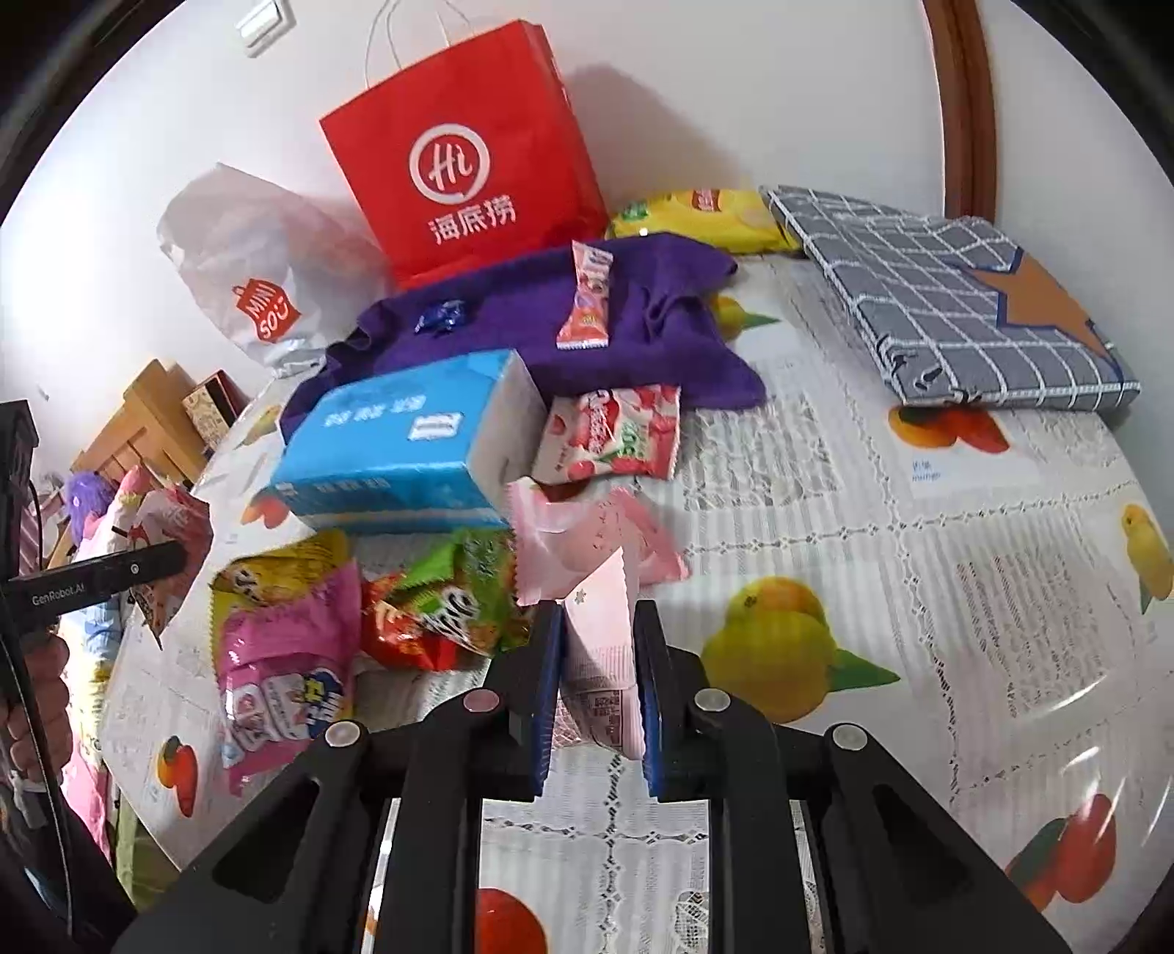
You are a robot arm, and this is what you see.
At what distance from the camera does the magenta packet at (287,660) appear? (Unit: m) 0.143 m.
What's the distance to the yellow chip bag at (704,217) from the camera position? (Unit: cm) 36.3 cm.
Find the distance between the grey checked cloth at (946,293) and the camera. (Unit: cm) 24.2 cm.
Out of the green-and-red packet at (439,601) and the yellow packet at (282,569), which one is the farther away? The yellow packet.
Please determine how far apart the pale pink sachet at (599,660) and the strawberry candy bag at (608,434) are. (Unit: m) 0.142 m.
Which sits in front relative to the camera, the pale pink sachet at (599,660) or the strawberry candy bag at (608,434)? The pale pink sachet.
